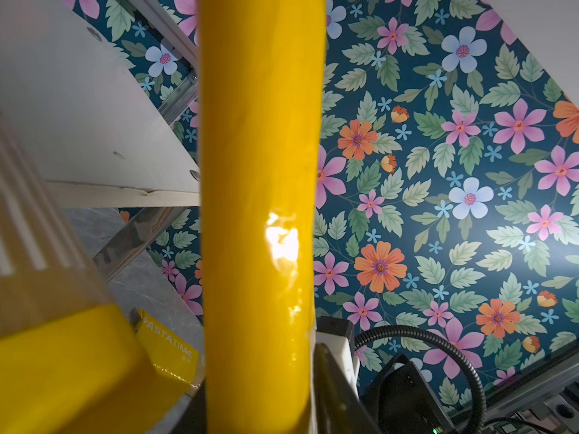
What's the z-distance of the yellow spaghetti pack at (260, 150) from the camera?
Roughly 1.8 in from the viewpoint.
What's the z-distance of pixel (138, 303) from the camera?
Roughly 19.5 in from the viewpoint.
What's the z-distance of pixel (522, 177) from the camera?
Roughly 21.5 in from the viewpoint.
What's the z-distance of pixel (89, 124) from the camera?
Roughly 5.1 in from the viewpoint.
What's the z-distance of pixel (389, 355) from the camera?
Roughly 24.5 in from the viewpoint.
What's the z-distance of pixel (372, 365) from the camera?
Roughly 24.9 in from the viewpoint.
